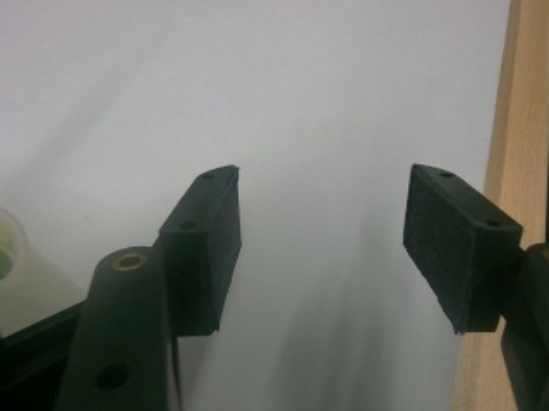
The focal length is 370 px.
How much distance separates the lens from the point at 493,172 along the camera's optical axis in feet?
0.543

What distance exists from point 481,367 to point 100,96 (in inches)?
8.91

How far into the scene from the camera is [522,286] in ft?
0.226

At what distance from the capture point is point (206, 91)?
0.681 ft

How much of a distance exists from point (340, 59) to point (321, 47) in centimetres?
1.8

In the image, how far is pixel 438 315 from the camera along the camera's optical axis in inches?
4.70

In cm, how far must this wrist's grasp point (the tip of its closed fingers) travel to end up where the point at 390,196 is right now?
4.9

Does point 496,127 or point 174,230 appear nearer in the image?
point 174,230

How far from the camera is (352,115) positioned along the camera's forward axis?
0.591 ft

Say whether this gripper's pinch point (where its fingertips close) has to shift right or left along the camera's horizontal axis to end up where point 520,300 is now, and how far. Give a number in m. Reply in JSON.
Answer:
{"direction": "right", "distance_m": 0.031}

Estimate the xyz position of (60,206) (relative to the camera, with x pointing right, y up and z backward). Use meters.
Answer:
(-0.095, 0.000, -0.173)

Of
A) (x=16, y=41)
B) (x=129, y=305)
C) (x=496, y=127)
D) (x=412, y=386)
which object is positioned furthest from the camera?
(x=16, y=41)

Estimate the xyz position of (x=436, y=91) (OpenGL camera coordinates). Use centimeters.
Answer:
(8.2, 5.8, -18.2)

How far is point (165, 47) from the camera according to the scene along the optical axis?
0.242 meters

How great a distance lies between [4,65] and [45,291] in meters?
0.197

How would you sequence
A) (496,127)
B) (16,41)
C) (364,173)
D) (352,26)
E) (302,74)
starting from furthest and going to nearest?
(16,41) > (352,26) > (302,74) > (496,127) > (364,173)

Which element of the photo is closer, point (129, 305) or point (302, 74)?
point (129, 305)

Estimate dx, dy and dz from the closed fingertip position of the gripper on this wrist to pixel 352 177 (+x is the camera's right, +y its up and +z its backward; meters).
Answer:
(0.016, 0.014, -0.047)

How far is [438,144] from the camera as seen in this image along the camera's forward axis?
6.37 inches

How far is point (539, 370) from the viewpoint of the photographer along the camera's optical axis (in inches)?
2.43

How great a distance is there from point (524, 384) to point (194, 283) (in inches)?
2.66

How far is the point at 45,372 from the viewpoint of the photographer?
0.068 m

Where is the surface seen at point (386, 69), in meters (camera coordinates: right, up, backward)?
(0.061, 0.074, -0.198)

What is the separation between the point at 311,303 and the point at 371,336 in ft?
0.074

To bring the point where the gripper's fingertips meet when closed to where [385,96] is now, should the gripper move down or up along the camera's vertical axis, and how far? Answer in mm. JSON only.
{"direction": "up", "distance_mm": 57}

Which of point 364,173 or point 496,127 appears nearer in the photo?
point 364,173

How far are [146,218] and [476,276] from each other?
0.129 meters
